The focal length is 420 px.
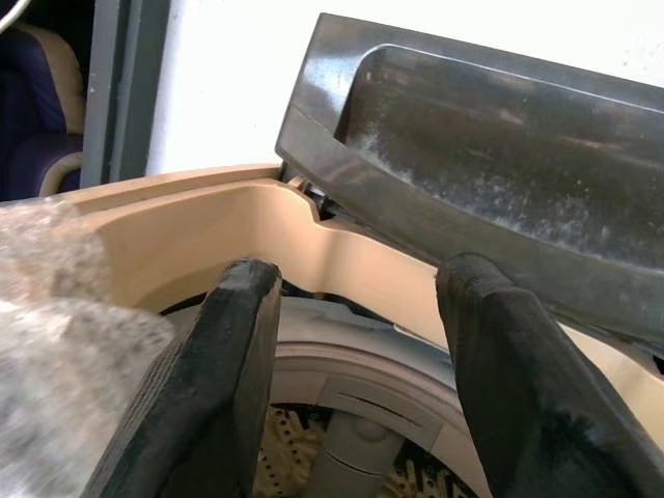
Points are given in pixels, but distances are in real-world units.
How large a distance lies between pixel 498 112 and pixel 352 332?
223 mm

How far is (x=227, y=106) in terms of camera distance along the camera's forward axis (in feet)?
1.93

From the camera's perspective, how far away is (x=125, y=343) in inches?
5.98

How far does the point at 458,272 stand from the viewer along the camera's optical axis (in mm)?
92

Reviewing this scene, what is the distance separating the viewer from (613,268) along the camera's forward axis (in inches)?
11.60

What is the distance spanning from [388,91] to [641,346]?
27.3 centimetres

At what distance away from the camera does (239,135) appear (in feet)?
1.93

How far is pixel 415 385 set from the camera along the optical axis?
0.38 m

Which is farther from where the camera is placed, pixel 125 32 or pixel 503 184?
pixel 125 32

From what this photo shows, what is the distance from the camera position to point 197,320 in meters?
0.07

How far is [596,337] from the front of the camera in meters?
0.29

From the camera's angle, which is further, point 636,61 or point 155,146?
point 155,146

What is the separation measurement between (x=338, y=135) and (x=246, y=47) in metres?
0.28

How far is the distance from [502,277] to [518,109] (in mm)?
290

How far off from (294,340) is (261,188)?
14.3cm

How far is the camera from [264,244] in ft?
1.31

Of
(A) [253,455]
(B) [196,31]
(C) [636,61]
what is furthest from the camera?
(B) [196,31]

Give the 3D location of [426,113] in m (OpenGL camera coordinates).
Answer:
(0.080, 0.110, -0.355)

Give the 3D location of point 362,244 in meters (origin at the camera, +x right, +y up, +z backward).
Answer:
(0.026, 0.000, -0.366)

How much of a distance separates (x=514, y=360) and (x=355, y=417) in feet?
1.27

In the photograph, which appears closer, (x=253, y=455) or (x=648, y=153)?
(x=253, y=455)

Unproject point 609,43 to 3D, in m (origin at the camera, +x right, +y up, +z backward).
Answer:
(0.266, 0.193, -0.405)

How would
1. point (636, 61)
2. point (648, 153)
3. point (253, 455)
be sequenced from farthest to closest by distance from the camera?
point (636, 61), point (648, 153), point (253, 455)
